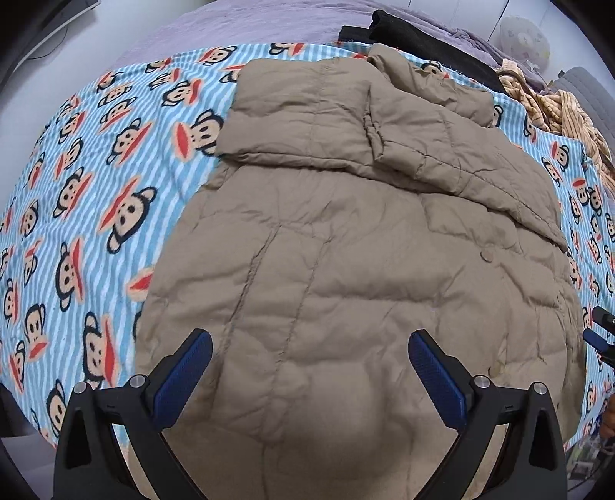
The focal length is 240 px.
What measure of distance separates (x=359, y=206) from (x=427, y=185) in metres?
0.118

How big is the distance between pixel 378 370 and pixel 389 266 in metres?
0.108

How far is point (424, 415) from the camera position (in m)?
0.184

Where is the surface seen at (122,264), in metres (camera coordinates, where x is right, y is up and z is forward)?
(-0.243, -0.003, 0.238)

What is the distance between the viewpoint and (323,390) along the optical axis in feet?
0.642

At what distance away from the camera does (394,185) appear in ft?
0.955

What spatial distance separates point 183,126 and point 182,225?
20.1 cm

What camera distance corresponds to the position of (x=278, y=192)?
0.260 m

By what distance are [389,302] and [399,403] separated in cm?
10.5

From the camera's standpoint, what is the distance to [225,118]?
0.320 metres

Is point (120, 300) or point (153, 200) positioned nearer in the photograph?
point (120, 300)

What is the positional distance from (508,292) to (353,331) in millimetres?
246

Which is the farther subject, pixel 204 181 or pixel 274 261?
pixel 204 181

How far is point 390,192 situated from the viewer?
0.287 m

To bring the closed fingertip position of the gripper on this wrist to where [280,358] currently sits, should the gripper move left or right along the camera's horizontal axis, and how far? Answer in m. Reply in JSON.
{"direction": "left", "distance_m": 0.026}

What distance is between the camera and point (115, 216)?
0.256 metres

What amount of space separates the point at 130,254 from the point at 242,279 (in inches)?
6.69

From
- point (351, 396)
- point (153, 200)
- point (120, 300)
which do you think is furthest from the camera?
point (153, 200)

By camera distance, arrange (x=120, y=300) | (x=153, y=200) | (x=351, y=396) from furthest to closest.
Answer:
(x=153, y=200) → (x=120, y=300) → (x=351, y=396)

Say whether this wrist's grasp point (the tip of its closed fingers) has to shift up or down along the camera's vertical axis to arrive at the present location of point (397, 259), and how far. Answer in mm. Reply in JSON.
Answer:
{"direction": "up", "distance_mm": 38}

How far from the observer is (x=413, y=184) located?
0.292 m

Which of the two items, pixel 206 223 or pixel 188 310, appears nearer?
pixel 188 310

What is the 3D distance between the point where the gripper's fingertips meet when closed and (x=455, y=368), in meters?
0.081

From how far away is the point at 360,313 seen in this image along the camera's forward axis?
223 mm

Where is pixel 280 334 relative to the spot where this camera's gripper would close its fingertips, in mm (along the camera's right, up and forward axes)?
(-26, -31, 78)

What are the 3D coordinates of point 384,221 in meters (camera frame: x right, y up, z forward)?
(0.089, 0.049, 0.268)

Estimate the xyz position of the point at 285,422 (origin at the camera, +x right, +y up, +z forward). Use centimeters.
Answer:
(-2.2, -14.8, 18.3)
